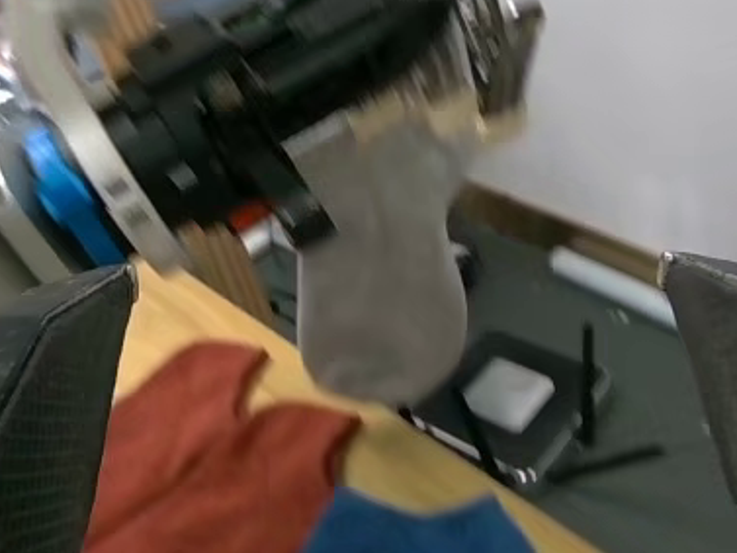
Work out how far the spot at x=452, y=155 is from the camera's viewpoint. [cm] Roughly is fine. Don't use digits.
thirty-one centimetres

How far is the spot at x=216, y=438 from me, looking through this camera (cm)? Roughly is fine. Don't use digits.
forty-three centimetres

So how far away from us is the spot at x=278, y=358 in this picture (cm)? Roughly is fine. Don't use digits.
forty-nine centimetres

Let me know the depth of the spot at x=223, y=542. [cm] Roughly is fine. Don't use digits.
thirty-eight centimetres

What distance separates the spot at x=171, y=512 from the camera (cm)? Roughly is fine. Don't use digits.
thirty-nine centimetres

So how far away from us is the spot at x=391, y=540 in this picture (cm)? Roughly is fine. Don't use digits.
thirty-six centimetres

